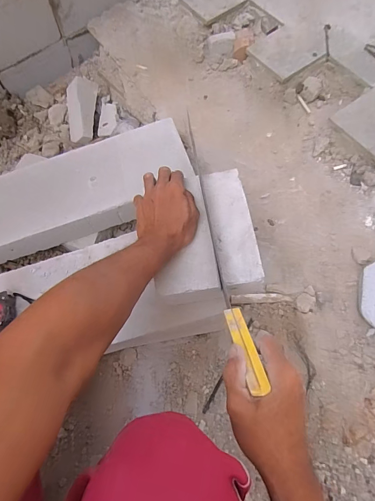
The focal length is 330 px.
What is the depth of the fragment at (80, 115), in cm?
100.6
